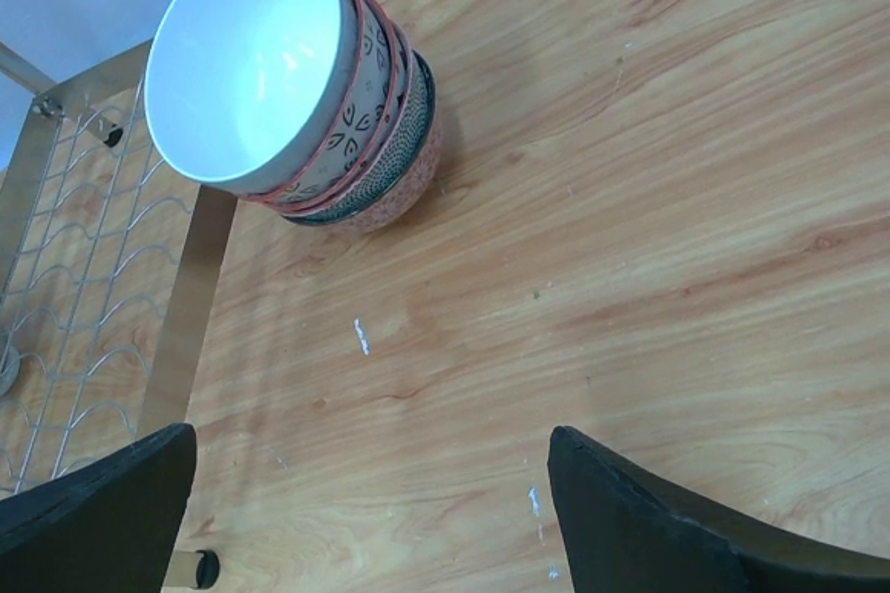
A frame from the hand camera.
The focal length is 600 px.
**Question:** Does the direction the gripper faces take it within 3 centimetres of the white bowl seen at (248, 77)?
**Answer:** no

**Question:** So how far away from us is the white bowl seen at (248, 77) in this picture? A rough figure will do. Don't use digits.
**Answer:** thirty-two centimetres

